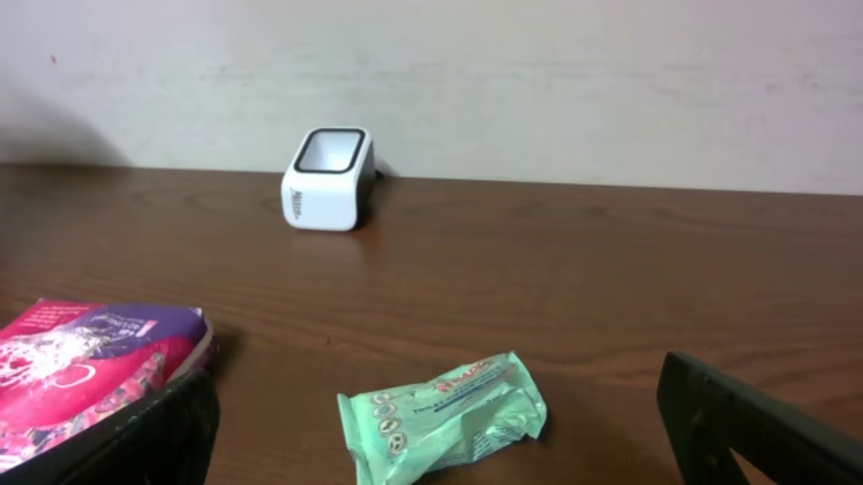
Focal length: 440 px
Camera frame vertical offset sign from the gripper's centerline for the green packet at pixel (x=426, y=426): Down.
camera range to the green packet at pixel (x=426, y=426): 24.3 cm.
